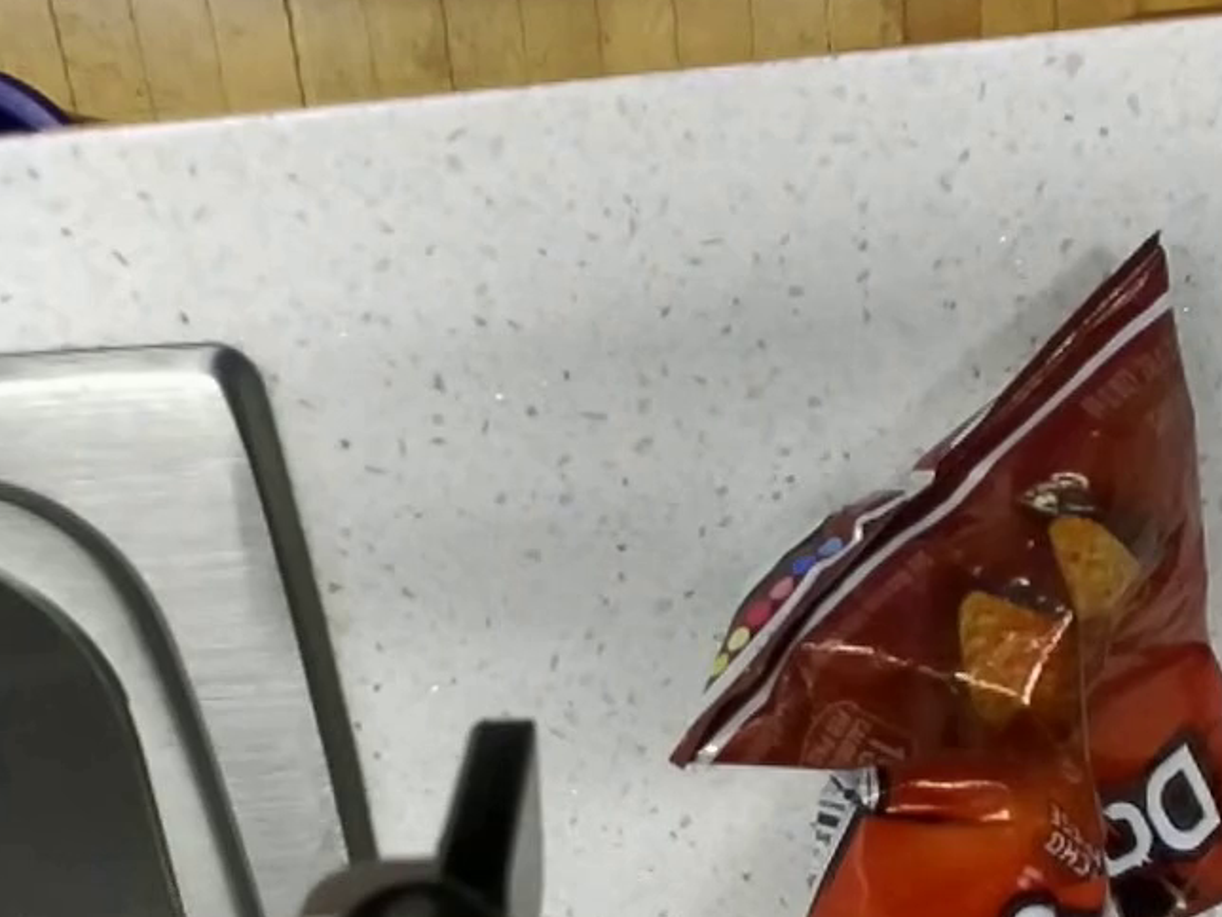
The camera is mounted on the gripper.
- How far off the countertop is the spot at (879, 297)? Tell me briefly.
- Its height is 0.0 centimeters.
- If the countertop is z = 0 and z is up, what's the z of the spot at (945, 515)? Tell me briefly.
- It's 4.1 centimeters up.
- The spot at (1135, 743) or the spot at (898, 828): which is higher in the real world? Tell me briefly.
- It's the spot at (898, 828).
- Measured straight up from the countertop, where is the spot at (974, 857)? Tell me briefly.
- Its height is 5.9 centimeters.
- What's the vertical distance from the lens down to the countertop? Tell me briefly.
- It's 28.4 centimeters up.
